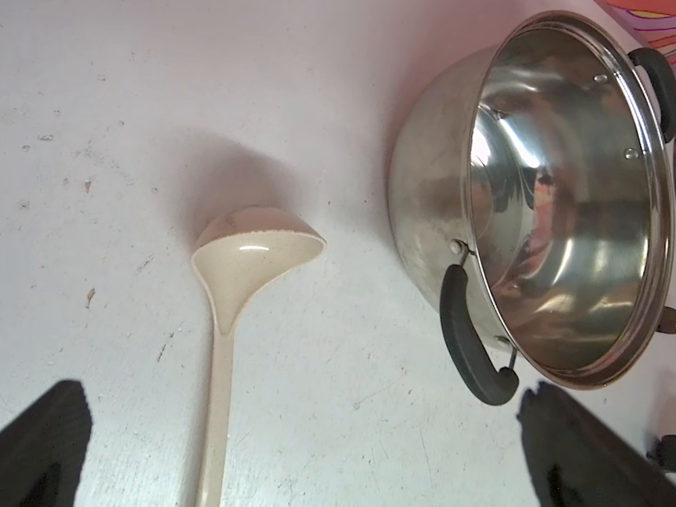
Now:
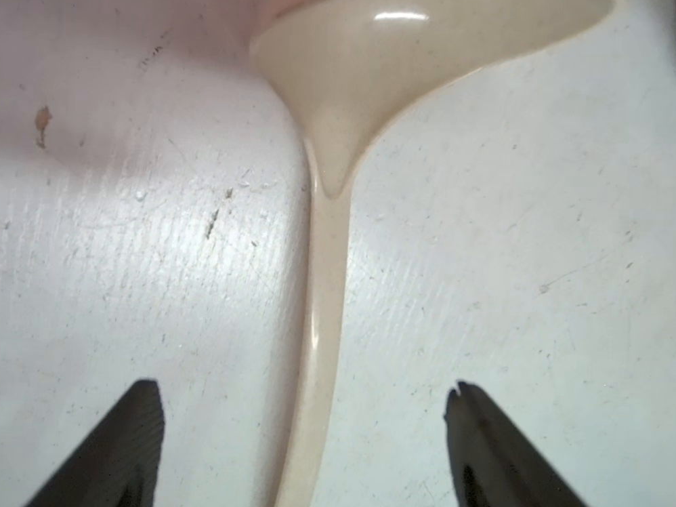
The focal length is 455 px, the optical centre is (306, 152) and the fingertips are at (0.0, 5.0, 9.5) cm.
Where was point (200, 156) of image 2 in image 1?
[159, 314]
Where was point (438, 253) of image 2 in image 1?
[286, 377]
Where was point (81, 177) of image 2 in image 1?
[102, 324]
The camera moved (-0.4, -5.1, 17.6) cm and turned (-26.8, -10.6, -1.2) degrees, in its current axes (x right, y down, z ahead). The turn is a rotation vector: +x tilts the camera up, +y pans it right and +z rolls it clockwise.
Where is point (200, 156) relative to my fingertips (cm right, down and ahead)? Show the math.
Same point in image 1: (159, 314)
Lens distortion: small, but non-square pixels can throw off triangulation
Depth ≈ 14.2 cm
Right of the camera = (x - centre x) · depth / focal length = (200 - 306) · 14.2 / 455 = -3.3 cm
Down from the camera = (y - centre y) · depth / focal length = (156 - 152) · 14.2 / 455 = 0.1 cm
From the fingertips = (right, down, depth) - fingertips = (-3.3, 0.1, 14.2) - (0.0, 5.0, 9.5) = (-3.3, -4.9, 4.7) cm
Between the fingers? no
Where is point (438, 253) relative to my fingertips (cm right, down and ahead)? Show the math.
Same point in image 1: (286, 377)
Lens distortion: small, but non-square pixels can throw off triangulation
Depth ≈ 18.7 cm
Right of the camera ≈ 5.4 cm
Down from the camera ≈ 3.9 cm
From the fingertips = (right, down, depth) - fingertips = (5.4, 3.9, 18.7) - (0.0, 5.0, 9.5) = (5.4, -1.1, 9.2) cm
Between the fingers? no
